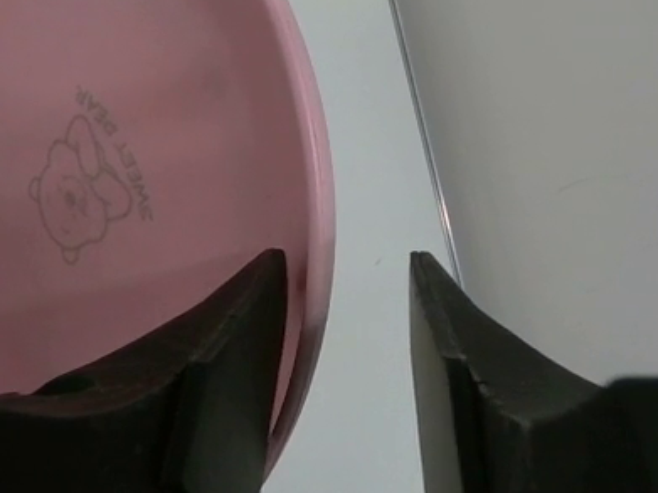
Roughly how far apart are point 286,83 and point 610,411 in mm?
107

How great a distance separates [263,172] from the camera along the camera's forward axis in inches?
6.04

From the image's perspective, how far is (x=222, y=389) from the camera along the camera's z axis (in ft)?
0.31

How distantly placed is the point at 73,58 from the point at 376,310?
1.260 feet

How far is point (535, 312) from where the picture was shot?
666 millimetres

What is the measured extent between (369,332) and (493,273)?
220mm

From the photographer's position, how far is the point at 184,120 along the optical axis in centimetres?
16.6

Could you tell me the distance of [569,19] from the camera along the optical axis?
59.6 cm

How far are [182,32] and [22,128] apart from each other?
6.4 centimetres

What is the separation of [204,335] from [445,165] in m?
0.63

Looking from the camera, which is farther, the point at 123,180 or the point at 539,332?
the point at 539,332

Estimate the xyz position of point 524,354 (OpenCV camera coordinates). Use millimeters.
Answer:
(26, 14, 88)

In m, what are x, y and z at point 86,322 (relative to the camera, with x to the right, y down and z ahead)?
(-0.066, 0.020, 0.188)

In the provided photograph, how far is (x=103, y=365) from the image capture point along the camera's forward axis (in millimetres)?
87

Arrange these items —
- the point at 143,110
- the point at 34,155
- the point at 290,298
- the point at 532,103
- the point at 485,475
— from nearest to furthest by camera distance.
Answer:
the point at 485,475, the point at 290,298, the point at 143,110, the point at 34,155, the point at 532,103

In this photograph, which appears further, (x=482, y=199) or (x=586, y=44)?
(x=482, y=199)

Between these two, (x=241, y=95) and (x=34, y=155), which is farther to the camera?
(x=34, y=155)

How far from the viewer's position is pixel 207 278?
0.548ft

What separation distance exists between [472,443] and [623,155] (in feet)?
1.94

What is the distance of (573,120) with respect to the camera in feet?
2.00

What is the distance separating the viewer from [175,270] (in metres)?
0.17

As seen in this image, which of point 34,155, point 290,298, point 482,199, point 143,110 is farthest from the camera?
point 482,199

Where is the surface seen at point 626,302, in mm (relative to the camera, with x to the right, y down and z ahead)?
(279, 52, 609)
